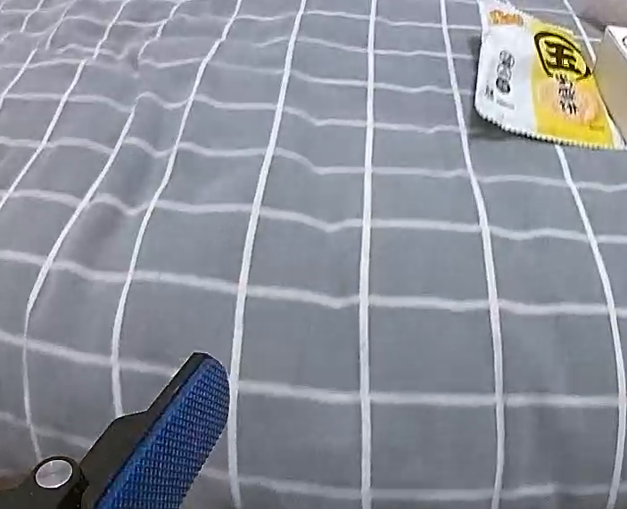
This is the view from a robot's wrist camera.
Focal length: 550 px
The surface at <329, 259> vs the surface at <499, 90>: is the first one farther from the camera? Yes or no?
No
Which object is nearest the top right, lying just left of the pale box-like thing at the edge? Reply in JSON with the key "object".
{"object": "snack packet"}
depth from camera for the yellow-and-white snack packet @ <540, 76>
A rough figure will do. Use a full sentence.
The camera is separated from the yellow-and-white snack packet @ <540, 76> by 29 centimetres.
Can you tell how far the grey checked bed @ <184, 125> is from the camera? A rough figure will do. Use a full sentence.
The scene depth at the grey checked bed @ <184, 125> is 27 centimetres.
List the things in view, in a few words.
Checked cloth, snack packet, part of a pale box, blue-and-black gripper finger
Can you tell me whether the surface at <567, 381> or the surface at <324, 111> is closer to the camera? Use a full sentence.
Comparing how far the surface at <567, 381> and the surface at <324, 111> are from the camera, the nearer is the surface at <567, 381>.
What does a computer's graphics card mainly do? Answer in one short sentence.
It produces the images shown on the screen.
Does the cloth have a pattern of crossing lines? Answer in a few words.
Yes, it does.
